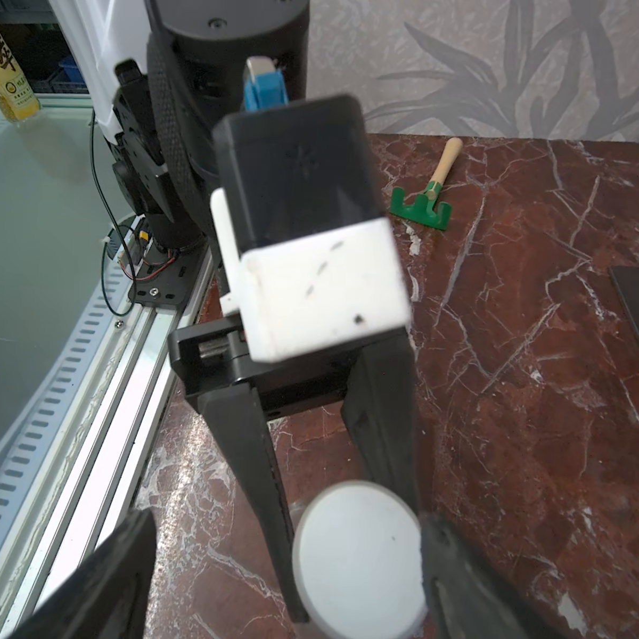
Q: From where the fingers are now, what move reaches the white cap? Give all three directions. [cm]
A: right: 2.0, down: 1.4, back: 0.1
